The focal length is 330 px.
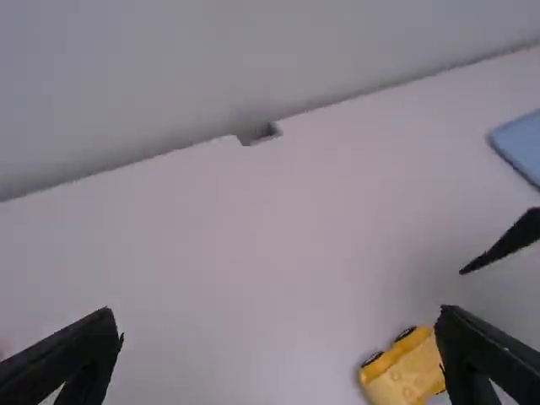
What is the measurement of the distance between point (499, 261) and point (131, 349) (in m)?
0.456

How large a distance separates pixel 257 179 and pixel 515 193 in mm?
395

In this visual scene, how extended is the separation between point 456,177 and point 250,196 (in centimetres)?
31.9

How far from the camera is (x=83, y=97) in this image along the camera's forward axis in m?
0.366

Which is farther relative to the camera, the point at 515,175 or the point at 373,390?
the point at 515,175

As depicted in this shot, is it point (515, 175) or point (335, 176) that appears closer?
point (335, 176)

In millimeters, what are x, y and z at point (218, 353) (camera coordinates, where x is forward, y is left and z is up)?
(333, 60, -150)

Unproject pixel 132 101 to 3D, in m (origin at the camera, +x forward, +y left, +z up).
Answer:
(0.401, 0.177, 0.128)

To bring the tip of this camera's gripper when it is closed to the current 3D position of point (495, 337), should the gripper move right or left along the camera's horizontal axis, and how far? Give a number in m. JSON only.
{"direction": "right", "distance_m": 0.048}

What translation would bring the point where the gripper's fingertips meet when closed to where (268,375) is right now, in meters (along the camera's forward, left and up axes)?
(0.233, 0.009, -0.136)

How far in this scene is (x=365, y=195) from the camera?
463mm

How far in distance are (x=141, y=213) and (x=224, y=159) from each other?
13.4 centimetres

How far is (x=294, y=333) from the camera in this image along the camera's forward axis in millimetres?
352

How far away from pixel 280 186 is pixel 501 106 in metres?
0.472

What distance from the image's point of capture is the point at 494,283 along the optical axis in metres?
0.412

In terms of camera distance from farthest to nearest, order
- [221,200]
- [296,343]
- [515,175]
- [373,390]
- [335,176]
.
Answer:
1. [515,175]
2. [335,176]
3. [221,200]
4. [296,343]
5. [373,390]

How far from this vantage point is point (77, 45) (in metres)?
0.323

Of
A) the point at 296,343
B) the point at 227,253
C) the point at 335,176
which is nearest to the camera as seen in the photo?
the point at 296,343

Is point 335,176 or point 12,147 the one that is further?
point 335,176

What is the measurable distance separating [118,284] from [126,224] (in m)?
0.075

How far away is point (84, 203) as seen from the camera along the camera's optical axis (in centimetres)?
40.4

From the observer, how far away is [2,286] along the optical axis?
0.341 metres

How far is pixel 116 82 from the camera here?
1.223 ft

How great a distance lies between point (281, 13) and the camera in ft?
1.338

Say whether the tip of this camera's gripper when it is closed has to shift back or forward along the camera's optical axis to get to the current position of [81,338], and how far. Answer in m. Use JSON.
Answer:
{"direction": "back", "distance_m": 0.018}

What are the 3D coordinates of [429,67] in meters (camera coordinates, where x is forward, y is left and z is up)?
(0.655, -0.304, 0.278)

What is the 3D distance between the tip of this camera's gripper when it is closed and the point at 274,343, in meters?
0.273
